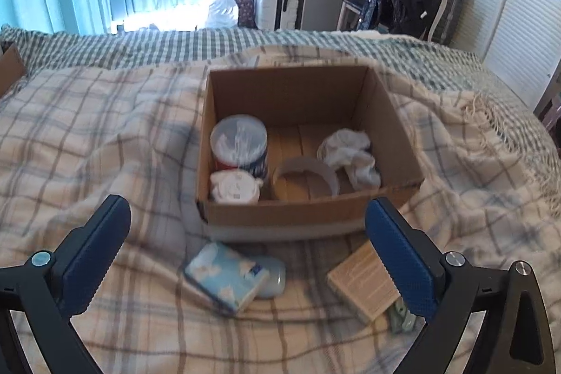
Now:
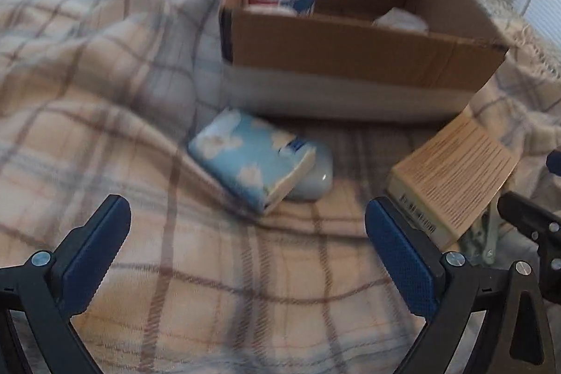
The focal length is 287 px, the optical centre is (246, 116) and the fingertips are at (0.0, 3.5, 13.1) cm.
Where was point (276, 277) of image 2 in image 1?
[249, 348]
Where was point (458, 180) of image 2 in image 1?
[376, 281]
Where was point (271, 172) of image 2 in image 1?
[239, 291]
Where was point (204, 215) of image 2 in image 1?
[200, 315]
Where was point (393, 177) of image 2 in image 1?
[328, 280]
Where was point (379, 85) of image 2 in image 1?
[314, 226]
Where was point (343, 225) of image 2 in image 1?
[294, 313]
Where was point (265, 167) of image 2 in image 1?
[236, 288]
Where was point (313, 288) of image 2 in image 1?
[275, 353]
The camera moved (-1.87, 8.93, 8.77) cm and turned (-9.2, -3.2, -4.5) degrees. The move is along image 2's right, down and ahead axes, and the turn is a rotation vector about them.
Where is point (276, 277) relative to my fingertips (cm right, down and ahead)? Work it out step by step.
Match in image 1: (249, 348)
Lens distortion: too large to triangulate
Depth ≈ 14.8 cm
Right of the camera ≈ 1.7 cm
Down from the camera ≈ 9.4 cm
From the fingertips = (right, down, depth) - fingertips = (1.7, 9.4, 14.8) - (0.0, 3.5, 13.1) = (1.7, 5.9, 1.7) cm
Between the fingers? no
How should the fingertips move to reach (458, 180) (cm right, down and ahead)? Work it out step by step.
Match in image 1: (376, 281)
Lens distortion: too large to triangulate
Depth ≈ 16.1 cm
Right of the camera ≈ 15.2 cm
Down from the camera ≈ 4.6 cm
From the fingertips = (right, down, depth) - fingertips = (15.2, 4.6, 16.1) - (0.0, 3.5, 13.1) = (15.2, 1.1, 3.0) cm
Between the fingers? no
